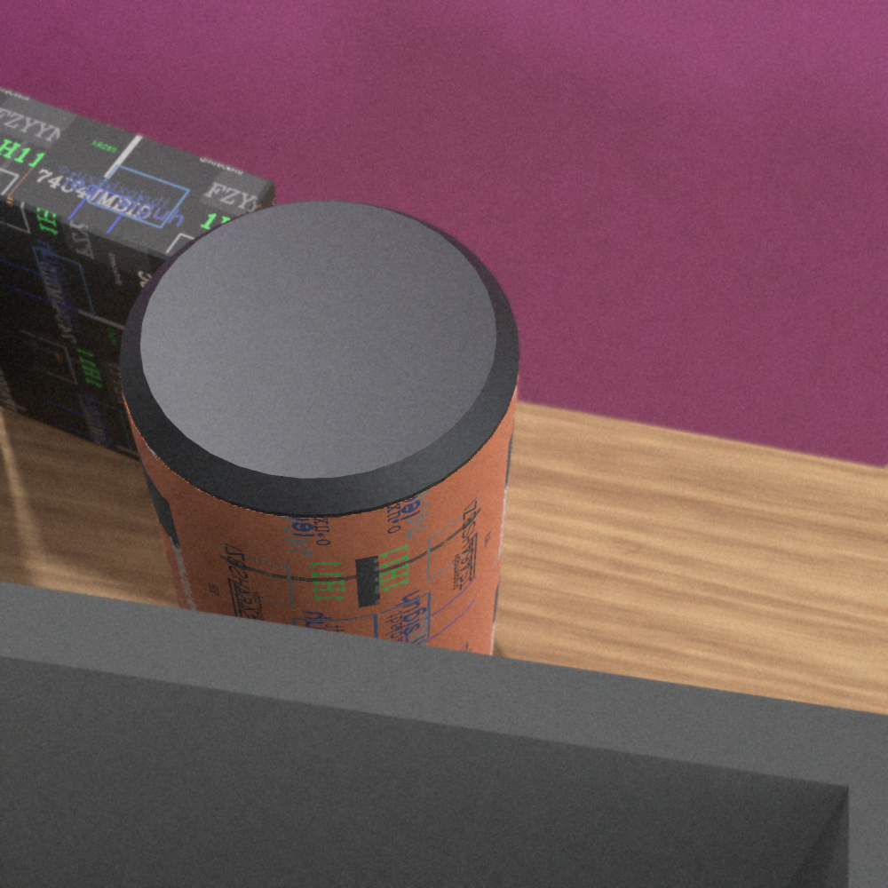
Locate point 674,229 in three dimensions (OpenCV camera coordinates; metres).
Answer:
(0.100, -0.093, 0.651)

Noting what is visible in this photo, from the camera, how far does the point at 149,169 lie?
313mm

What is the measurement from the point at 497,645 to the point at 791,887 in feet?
0.584

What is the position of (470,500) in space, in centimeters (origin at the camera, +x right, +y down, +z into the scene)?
(0.4, 0.9, 24.7)

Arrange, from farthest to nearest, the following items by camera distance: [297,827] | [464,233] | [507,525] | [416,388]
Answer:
[464,233], [507,525], [416,388], [297,827]

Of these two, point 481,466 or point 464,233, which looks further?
point 464,233

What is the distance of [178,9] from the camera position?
1.999 feet

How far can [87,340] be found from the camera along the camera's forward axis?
1.110ft

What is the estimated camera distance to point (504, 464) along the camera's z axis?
25.8cm

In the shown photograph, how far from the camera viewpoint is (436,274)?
0.252 meters

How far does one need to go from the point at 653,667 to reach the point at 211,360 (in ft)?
0.493

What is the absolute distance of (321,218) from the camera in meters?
0.259

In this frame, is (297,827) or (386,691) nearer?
(386,691)

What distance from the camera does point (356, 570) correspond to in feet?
0.801

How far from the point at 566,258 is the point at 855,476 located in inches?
12.64

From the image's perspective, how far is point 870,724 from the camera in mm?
154

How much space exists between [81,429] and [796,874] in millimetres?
248
